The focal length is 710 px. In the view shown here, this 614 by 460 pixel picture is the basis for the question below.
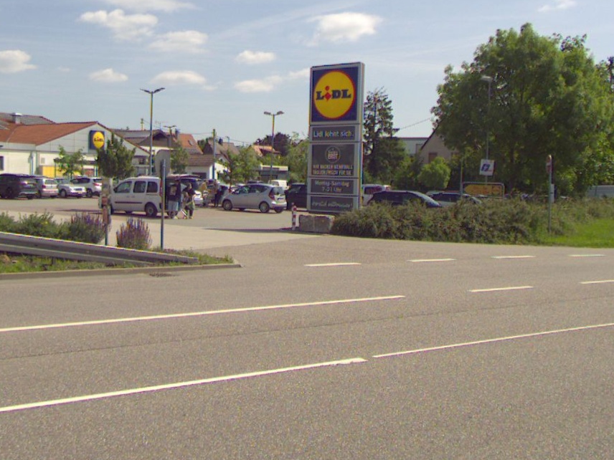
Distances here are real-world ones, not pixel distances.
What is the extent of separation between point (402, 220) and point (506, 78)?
9.91 meters

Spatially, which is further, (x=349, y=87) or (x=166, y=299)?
(x=349, y=87)

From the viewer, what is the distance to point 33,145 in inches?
2612

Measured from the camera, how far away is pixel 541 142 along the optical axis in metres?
31.5

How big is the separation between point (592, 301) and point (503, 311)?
1.89m

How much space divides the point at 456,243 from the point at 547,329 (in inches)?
494

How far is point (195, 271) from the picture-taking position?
493 inches

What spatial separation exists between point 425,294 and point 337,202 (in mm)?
16097

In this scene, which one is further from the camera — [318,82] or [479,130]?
[479,130]

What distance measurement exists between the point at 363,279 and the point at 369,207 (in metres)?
12.6

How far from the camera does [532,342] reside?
764 cm

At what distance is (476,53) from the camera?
31.9m

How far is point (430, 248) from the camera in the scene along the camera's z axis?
62.0ft

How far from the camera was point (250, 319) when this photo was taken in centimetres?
826

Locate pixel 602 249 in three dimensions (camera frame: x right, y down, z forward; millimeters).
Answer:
(7824, 475, 20829)

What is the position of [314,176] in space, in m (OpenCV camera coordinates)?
(0.22, -1.97, 27.21)

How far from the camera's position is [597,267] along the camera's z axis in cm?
1573

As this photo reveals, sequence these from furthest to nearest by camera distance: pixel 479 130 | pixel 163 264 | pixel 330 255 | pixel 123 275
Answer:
pixel 479 130
pixel 330 255
pixel 163 264
pixel 123 275

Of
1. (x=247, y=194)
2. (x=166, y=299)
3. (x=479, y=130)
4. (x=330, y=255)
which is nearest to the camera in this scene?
(x=166, y=299)

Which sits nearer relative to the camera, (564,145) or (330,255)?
(330,255)

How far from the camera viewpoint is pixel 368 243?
65.1 ft

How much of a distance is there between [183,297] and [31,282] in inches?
105

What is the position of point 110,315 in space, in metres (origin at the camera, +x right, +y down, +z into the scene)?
(-2.30, 0.97, 8.07)
